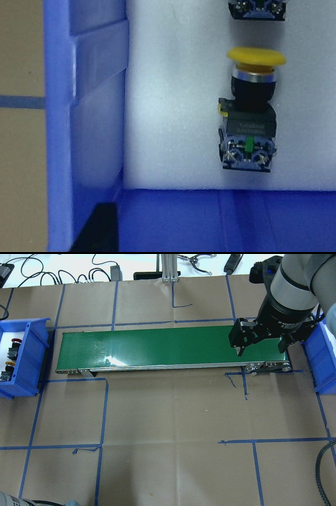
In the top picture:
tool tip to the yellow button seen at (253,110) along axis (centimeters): 9.7
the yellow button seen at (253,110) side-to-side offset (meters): right 0.014
